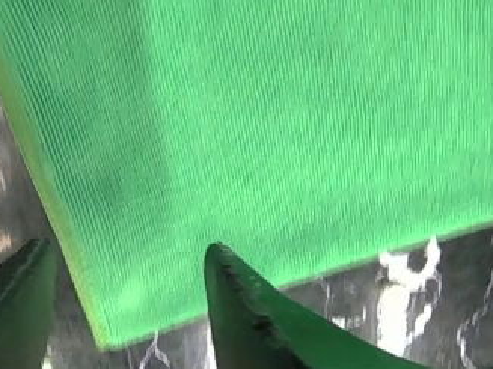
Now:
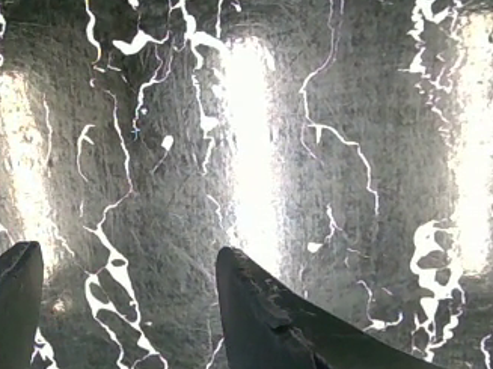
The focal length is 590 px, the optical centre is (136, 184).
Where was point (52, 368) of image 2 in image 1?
out of view
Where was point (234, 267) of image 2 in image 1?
on the gripper
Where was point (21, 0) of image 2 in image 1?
out of view
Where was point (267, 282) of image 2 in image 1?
on the gripper
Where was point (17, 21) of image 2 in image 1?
out of view
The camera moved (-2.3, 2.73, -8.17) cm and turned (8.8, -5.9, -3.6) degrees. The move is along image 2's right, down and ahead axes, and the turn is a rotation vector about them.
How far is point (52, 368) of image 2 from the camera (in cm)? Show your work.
In image 1: out of view, so can't triangulate
Depth ≈ 31.3 cm
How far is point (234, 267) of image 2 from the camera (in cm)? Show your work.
In image 1: it moves with the camera, so can't triangulate
Depth ≈ 13.2 cm
